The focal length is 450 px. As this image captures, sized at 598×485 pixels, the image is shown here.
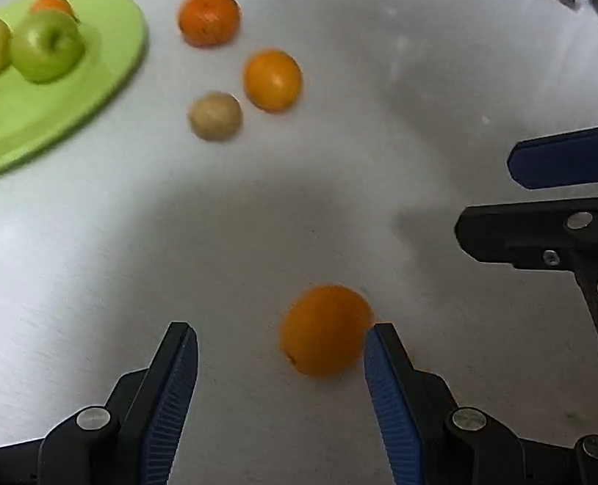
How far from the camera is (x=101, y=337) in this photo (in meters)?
0.177

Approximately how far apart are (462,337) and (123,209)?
17.0 cm

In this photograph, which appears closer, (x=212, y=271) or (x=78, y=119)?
(x=212, y=271)

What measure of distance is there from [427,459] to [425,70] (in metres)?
0.268

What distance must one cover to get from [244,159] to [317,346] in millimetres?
115

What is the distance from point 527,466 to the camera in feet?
0.229

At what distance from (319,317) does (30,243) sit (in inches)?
5.88

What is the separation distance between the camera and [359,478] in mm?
152

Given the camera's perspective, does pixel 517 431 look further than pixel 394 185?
No

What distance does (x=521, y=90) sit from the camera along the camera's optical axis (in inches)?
10.96

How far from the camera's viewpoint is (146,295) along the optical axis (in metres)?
0.188

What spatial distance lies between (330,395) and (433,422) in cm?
9.4

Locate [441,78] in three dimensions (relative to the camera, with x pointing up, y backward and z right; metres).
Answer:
(0.109, -0.277, 0.096)

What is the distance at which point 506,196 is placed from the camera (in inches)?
8.89

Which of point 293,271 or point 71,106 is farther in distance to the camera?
point 71,106

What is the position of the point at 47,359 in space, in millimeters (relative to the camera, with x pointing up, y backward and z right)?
(-52, -169, -108)

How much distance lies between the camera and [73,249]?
7.84 inches

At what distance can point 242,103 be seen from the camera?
0.836 feet

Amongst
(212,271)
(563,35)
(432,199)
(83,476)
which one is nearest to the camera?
(83,476)

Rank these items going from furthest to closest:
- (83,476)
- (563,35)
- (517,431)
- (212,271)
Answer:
1. (563,35)
2. (212,271)
3. (517,431)
4. (83,476)

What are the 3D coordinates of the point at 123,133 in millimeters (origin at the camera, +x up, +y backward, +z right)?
(62, -240, -100)

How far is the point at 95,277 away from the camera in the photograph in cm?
19.2

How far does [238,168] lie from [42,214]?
0.107m
